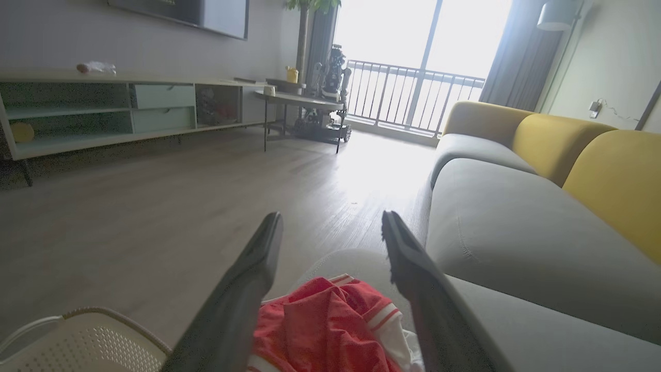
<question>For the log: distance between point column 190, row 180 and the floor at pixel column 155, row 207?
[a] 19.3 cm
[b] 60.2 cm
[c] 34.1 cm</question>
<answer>c</answer>
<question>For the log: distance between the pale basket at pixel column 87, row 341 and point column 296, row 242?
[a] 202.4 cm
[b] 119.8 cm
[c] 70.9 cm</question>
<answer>c</answer>
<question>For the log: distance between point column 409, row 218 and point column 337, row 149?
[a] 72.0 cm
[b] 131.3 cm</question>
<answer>b</answer>
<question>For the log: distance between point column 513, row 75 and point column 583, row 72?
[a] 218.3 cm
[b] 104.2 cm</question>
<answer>b</answer>
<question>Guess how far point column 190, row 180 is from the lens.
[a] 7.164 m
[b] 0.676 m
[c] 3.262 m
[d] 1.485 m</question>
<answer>d</answer>
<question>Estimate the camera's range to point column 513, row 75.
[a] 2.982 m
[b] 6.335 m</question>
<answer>a</answer>
